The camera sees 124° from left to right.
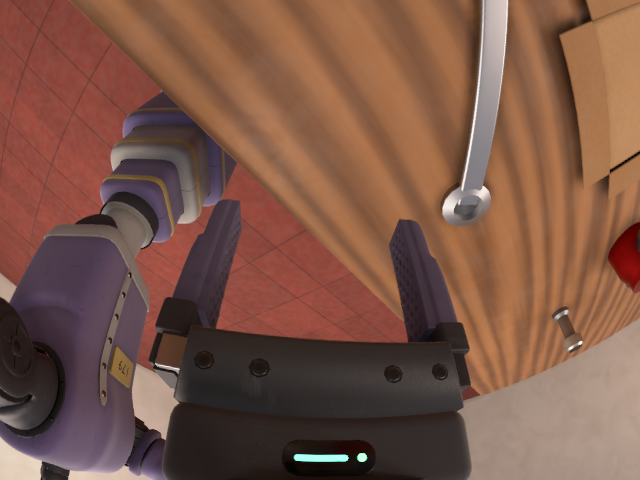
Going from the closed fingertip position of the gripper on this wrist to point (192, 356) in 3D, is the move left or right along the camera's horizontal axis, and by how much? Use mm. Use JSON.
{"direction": "left", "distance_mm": 29}

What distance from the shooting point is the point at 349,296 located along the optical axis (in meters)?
1.872

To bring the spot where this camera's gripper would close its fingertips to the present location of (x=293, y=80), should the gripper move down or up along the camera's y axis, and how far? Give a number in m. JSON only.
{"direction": "up", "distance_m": 0.124}

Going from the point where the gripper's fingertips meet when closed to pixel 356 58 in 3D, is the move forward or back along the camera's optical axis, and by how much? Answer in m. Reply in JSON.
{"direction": "forward", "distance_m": 0.076}

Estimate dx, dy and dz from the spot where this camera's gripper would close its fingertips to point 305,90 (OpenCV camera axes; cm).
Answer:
(-1.2, -11.8, 9.6)

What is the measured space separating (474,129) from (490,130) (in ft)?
0.058

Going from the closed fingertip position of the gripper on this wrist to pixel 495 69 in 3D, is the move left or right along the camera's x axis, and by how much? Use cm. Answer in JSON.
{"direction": "right", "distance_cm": 14.9}

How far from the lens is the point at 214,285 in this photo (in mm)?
90

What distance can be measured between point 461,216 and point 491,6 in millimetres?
225

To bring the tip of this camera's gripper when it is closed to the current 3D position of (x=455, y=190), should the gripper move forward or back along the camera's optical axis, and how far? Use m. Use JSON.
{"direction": "forward", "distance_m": 0.154}

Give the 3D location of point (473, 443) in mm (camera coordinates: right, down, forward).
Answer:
(2468, 3272, 3537)

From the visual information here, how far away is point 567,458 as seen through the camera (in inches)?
93.63

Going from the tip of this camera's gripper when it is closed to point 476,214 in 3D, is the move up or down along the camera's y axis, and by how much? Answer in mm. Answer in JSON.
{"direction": "up", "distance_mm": 21}

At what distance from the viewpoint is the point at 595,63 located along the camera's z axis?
16.0 centimetres

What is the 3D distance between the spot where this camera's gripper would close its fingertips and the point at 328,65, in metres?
0.156

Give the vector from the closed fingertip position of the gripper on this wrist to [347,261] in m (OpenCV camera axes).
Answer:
(0.035, 0.035, 0.244)

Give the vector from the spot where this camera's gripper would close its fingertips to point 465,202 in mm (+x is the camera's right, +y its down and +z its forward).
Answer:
(157, -33, 162)

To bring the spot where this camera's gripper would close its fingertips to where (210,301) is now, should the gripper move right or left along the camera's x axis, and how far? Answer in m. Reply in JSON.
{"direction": "left", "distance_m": 0.034}

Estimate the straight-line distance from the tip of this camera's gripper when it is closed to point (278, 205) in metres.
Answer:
1.266
